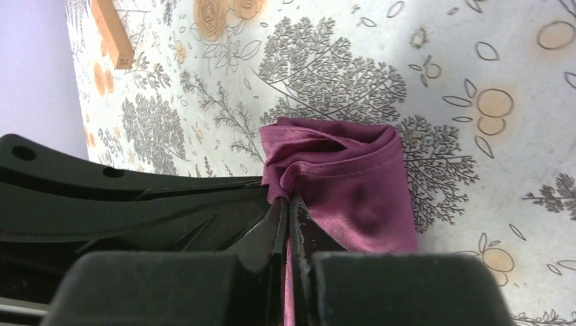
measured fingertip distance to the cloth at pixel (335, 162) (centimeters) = 4
